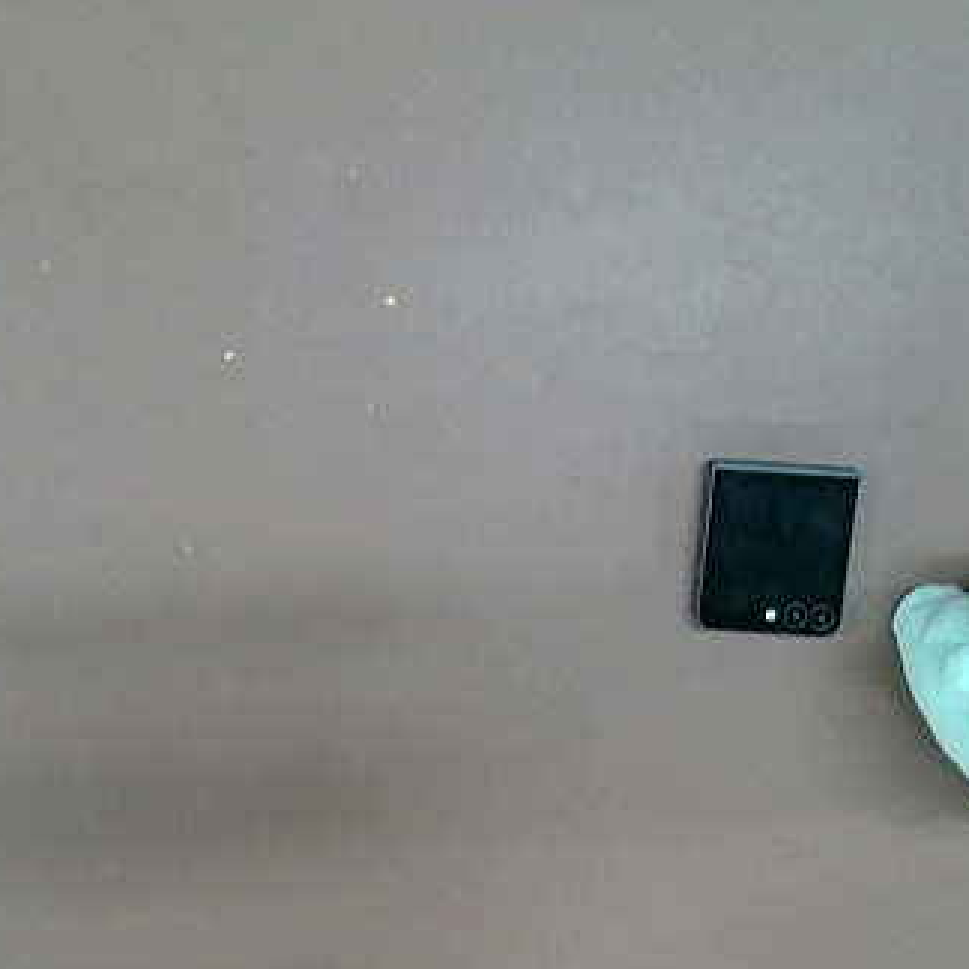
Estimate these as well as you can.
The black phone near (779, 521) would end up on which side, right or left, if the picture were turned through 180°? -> Left.
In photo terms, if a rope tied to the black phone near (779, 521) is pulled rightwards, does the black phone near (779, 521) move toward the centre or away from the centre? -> Away from the centre.
